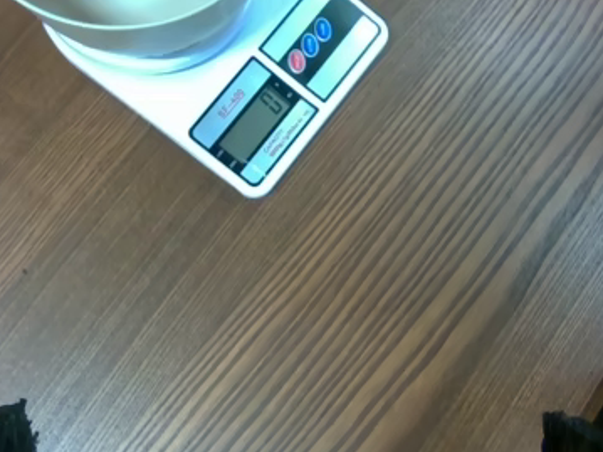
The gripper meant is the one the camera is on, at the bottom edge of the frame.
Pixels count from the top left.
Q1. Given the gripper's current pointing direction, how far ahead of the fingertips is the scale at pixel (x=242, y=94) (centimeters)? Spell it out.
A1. Twenty-eight centimetres

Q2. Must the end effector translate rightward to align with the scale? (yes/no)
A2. No

